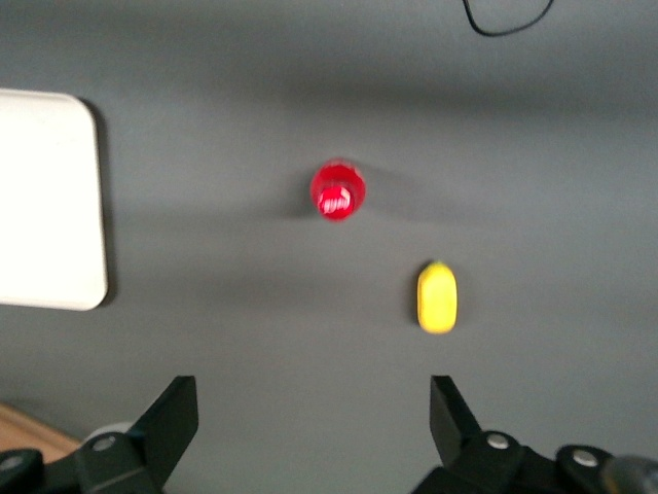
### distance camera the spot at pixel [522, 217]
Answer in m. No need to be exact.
0.48 m or so.

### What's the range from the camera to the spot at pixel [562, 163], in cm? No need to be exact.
46 cm, roughly.

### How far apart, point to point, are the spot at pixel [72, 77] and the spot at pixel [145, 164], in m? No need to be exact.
0.12 m or so.

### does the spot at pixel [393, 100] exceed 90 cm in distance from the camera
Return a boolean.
False

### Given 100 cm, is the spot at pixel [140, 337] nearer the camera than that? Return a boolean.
True

